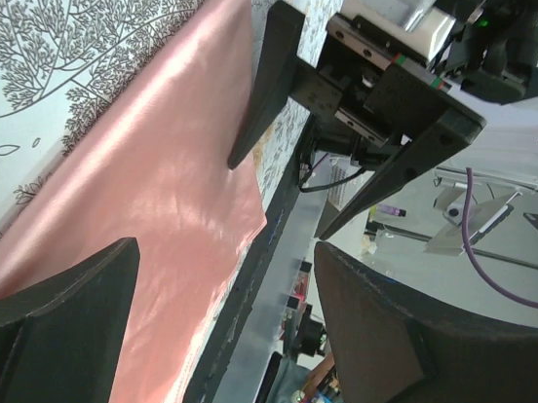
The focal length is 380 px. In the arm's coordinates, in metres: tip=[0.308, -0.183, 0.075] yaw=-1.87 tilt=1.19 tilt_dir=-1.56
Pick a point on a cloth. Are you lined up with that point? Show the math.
Cloth: at (148, 177)
Where the gripper would land if lowered straight down: (106, 215)
Gap right in the picture ≈ 0.033 m
Gap up in the picture ≈ 0.001 m
Picture right, in the arm's axes = (cos(yaw), sin(yaw)) = (cos(-1.87), sin(-1.87)) = (-0.295, -0.956)
Picture up, in the arm's axes = (-sin(yaw), cos(yaw)) = (0.956, -0.295)
Move = gap right * picture right + gap up * picture up = 0.033 * (-0.295, -0.956) + 0.001 * (0.956, -0.295) = (-0.009, -0.032) m
New position = tip + move = (0.308, -0.183) + (-0.009, -0.032) = (0.299, -0.215) m
Length of the move = sqrt((-0.009)^2 + (-0.032)^2) = 0.033 m
Lined up (within 0.02 m)? 0.033 >= 0.02, so no
